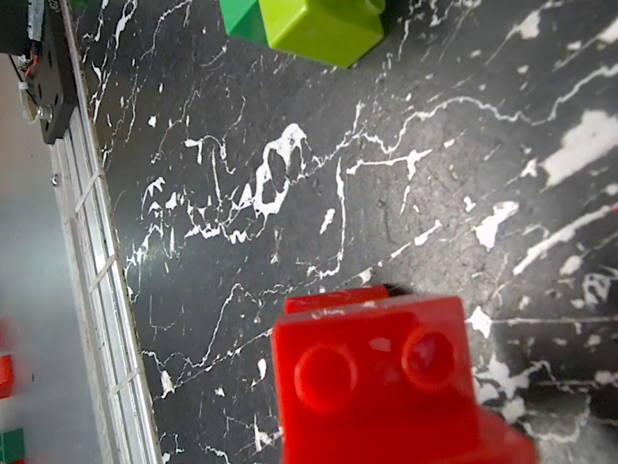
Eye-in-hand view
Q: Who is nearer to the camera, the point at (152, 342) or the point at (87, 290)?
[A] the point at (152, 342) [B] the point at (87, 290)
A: A
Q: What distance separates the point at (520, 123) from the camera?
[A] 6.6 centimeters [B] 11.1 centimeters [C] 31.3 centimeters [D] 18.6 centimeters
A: B
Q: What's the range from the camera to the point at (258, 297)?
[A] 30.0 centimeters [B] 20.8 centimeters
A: B
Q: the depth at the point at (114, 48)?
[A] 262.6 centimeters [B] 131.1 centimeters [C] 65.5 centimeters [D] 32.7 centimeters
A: D
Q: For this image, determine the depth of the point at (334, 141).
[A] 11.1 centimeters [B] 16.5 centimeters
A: B
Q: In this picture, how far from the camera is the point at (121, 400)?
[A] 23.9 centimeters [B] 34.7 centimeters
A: B
